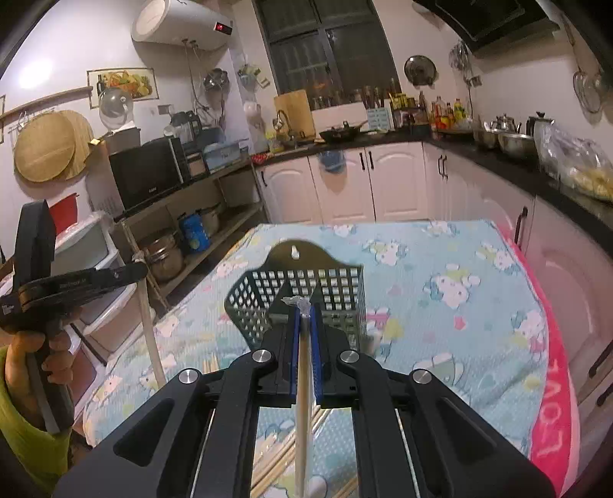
Operator: camera to the spot at pixel column 208, row 324 distance pls
(in cm) Reply in plain English.
Robot: The distance between the lens and the spot at pixel column 208, row 324 is 43.4 centimeters.
Operator: What distance separates the spot at pixel column 163, row 113 from the tablecloth at column 440, row 287, in cm? Reply in plain English.
Robot: Taking depth into account, the spot at pixel column 163, row 113 and the tablecloth at column 440, row 287 are 183.4 centimeters apart.
Operator: Could you tell me how far apart the spot at pixel column 392, row 104 and the spot at pixel column 500, row 233 really are, in cm? Reply in plain English.
Robot: The spot at pixel column 392, row 104 and the spot at pixel column 500, row 233 sit about 171.3 centimeters from each other.
Operator: Please verify whether the lens is less than 70 centimeters from the tablecloth at column 440, row 287. Yes or no?
Robot: yes
Operator: distance from camera to the spot at pixel column 217, row 97, in cm? Reply in plain English.
Robot: From the viewpoint of this photo, the spot at pixel column 217, row 97 is 162.3 centimeters away.
Operator: How distant is the spot at pixel column 156, row 170 from the spot at pixel column 217, row 97, in cm? Reply in plain English.
Robot: The distance of the spot at pixel column 217, row 97 from the spot at pixel column 156, row 170 is about 120.8 centimeters.
Operator: Which one is more in the foreground, the spot at pixel column 163, row 113 or the spot at pixel column 156, row 170? Reply in plain English.
Robot: From the camera's viewpoint, the closer of the spot at pixel column 163, row 113 and the spot at pixel column 156, row 170 is the spot at pixel column 156, row 170.
